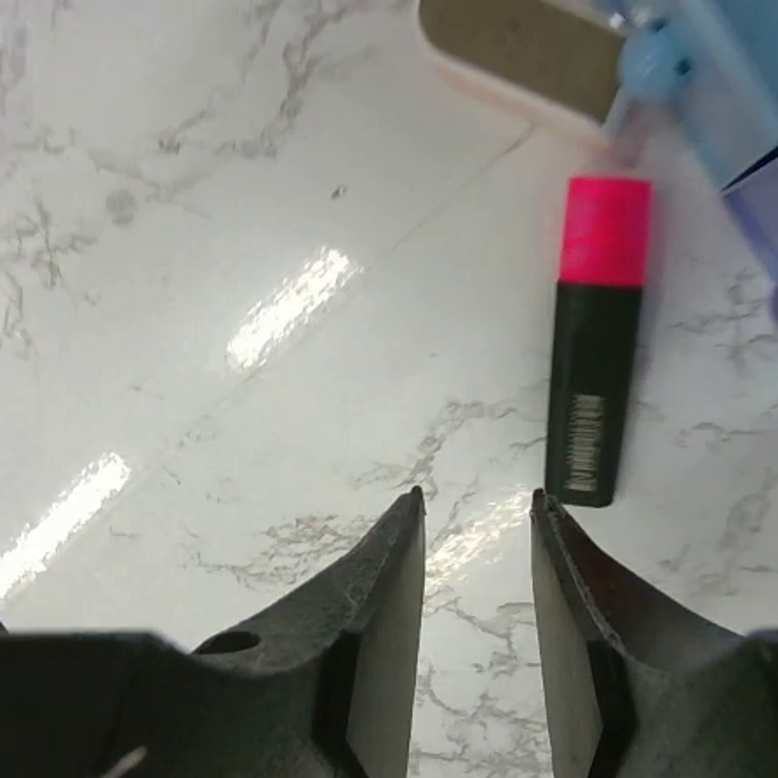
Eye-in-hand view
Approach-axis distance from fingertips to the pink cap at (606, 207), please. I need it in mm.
102 millimeters
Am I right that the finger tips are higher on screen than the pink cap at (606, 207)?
No
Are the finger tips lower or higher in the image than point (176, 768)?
Higher
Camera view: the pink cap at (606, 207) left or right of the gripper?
Right
